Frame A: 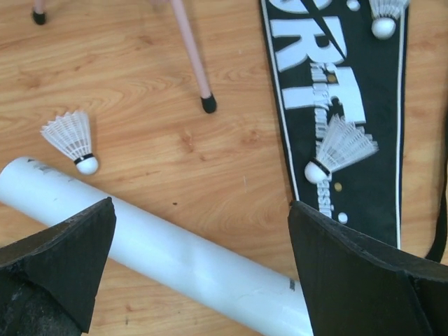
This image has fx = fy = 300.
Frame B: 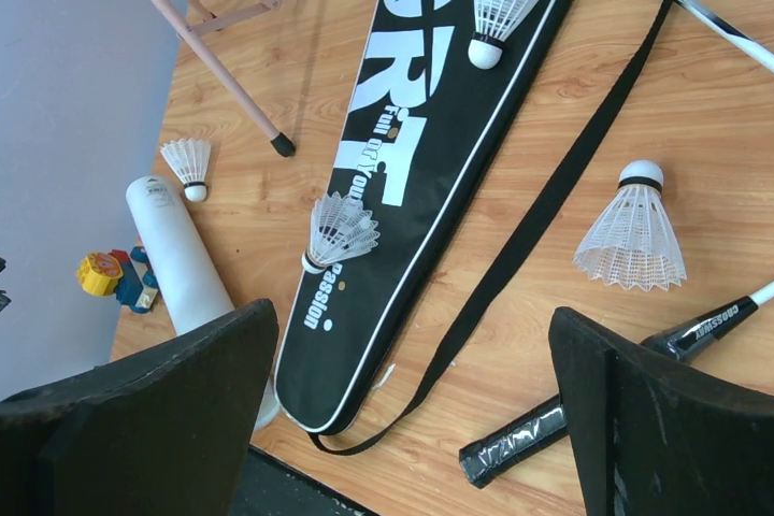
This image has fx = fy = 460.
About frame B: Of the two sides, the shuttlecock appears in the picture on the right.
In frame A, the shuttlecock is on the left.
